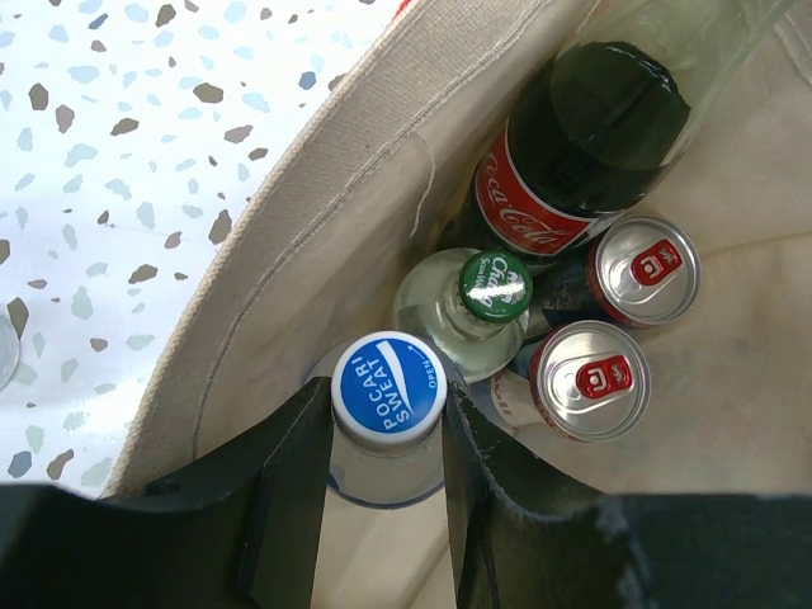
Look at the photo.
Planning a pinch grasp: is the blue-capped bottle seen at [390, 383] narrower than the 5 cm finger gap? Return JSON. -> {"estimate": true}
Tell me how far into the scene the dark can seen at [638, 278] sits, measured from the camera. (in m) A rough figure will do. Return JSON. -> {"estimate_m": 0.22}
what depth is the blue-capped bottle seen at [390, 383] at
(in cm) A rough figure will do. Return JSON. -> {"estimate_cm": 12}
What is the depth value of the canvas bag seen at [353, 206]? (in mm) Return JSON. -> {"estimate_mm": 115}
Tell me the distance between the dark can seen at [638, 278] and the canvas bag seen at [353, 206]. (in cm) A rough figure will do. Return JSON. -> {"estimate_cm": 16}
